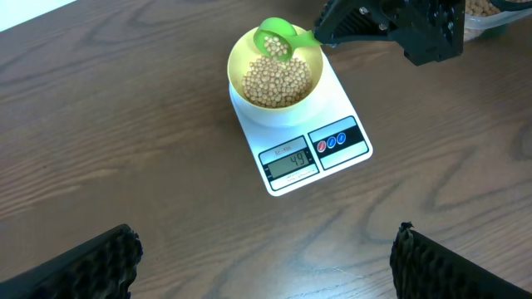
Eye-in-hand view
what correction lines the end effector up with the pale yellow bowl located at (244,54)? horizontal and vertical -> Left by 1.2 inches / up by 1.1 inches
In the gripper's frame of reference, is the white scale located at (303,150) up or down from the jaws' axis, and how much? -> Down by 3.5 inches
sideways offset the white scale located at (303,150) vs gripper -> Right by 1.9 inches
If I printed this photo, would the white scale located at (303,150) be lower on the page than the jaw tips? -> No
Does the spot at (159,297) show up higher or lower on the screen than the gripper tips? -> Lower
